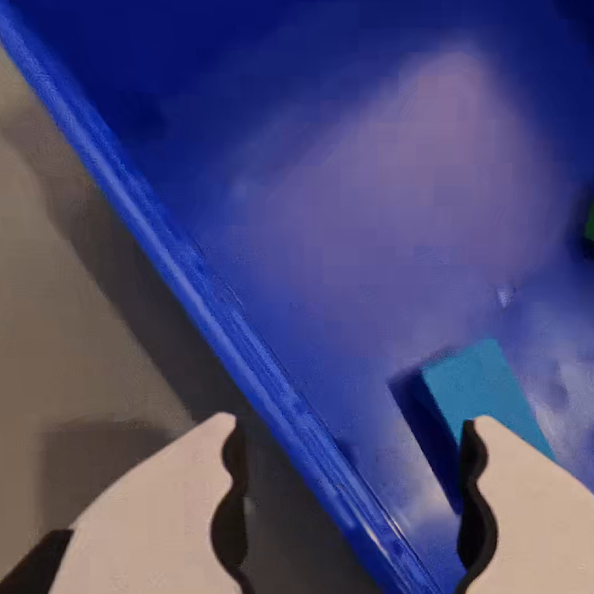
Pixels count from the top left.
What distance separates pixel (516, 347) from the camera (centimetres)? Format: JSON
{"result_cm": 24.1}
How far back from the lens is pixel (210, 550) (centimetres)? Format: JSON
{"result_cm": 8.3}
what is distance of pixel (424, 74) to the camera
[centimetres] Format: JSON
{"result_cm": 27.4}
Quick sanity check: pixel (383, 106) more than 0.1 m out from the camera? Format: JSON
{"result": true}
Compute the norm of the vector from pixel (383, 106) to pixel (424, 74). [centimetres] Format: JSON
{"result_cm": 2.1}
